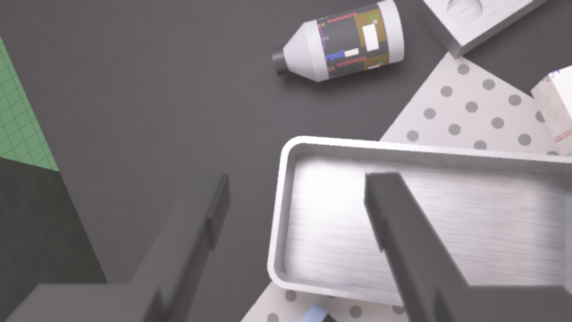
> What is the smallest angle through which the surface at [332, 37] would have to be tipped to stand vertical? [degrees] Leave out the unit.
81
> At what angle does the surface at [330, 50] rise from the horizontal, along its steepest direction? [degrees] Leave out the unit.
32
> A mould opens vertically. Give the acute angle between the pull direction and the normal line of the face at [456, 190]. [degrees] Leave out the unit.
0
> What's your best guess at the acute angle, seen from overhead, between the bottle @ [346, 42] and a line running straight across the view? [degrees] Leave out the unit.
11
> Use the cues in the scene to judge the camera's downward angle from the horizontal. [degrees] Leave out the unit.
74
